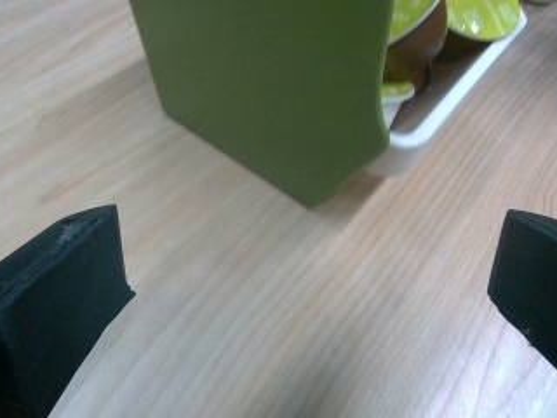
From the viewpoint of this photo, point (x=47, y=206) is 20.0 centimetres away.
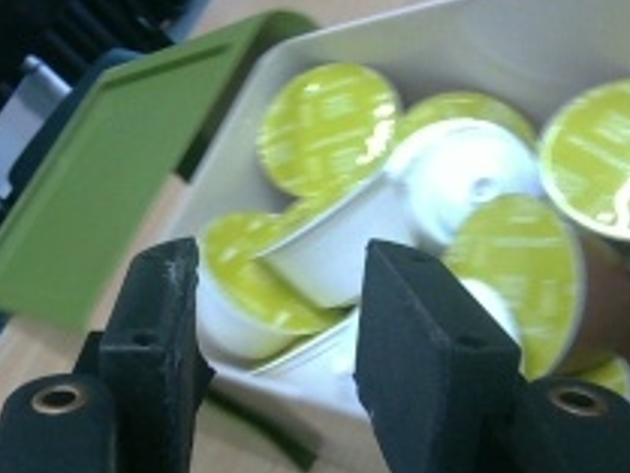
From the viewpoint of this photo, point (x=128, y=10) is 110.2 centimetres away.
